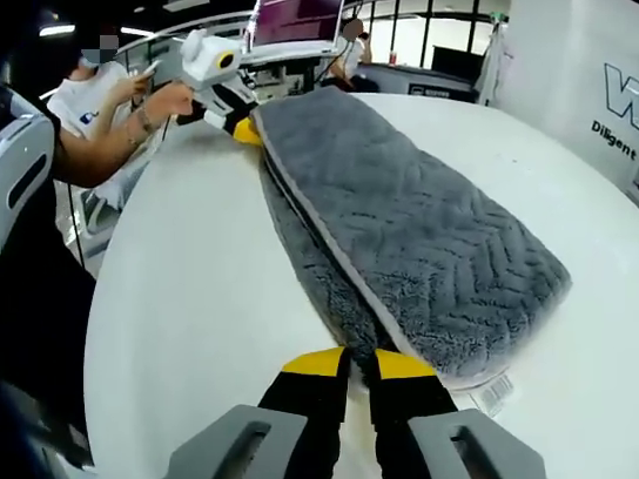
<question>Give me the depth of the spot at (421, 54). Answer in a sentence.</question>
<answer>From where the picture was taken, the spot at (421, 54) is about 3.069 metres away.</answer>
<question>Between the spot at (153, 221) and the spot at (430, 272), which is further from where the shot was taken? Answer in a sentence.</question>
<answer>Measured from the camera, the farther of the spot at (430, 272) and the spot at (153, 221) is the spot at (153, 221).</answer>
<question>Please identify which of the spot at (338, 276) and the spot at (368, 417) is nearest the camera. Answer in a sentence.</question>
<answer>For the spot at (338, 276) versus the spot at (368, 417), closer to the camera is the spot at (368, 417).</answer>
